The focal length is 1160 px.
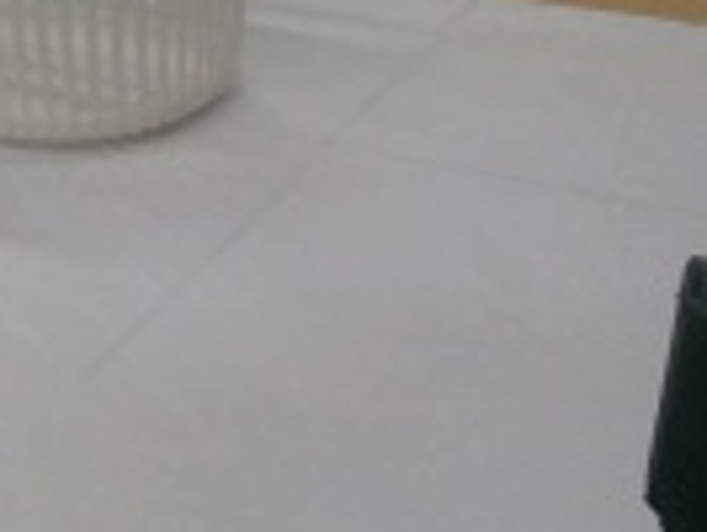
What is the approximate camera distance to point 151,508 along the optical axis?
0.711ft

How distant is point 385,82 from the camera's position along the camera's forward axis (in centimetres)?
39.6

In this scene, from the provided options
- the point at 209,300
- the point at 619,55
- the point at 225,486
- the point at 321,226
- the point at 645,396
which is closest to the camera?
the point at 225,486

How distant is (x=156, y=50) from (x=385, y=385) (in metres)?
0.14

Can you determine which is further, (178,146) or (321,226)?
(178,146)

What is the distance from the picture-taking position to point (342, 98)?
1.257ft

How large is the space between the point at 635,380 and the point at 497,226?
6.9 cm

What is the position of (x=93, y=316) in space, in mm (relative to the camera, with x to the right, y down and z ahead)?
(-62, 12, 270)

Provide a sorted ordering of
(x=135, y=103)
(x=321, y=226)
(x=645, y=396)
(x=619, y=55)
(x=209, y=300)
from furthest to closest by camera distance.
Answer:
(x=619, y=55)
(x=135, y=103)
(x=321, y=226)
(x=209, y=300)
(x=645, y=396)

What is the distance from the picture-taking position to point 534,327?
0.28 metres

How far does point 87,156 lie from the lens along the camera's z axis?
0.34 meters

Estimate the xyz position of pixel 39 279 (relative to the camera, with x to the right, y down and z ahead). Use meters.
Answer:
(-0.079, 0.003, 0.283)

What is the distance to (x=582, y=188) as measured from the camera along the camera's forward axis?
13.19 inches

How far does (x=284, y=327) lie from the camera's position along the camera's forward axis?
27.0 cm

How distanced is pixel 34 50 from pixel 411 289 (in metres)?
0.13

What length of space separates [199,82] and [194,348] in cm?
12.2

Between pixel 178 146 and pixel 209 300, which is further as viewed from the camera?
pixel 178 146

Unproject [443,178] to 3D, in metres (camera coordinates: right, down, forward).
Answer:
(0.024, -0.025, 0.338)

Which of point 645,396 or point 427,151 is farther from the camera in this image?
point 427,151

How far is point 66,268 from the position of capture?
287 millimetres

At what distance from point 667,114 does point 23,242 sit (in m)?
0.20

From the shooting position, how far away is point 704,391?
0.333 feet

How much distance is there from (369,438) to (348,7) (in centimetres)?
26.1
